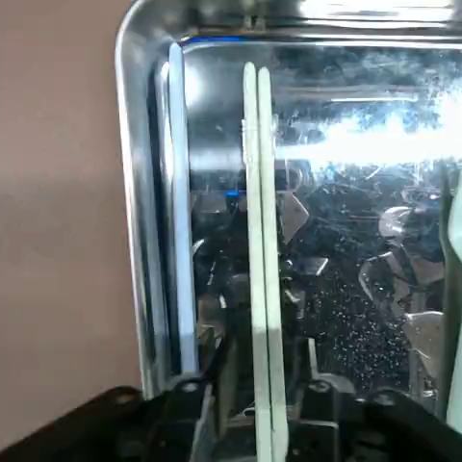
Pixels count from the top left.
where's the chopsticks near x=263, y=250 from the tool tip, lateral vertical and depth
A. left: 0.2 cm, up: 4.3 cm, forward: 1.1 cm B. left: 0.2 cm, down: 4.3 cm, forward: 1.1 cm
A. left: 0.2 cm, up: 4.3 cm, forward: 1.1 cm
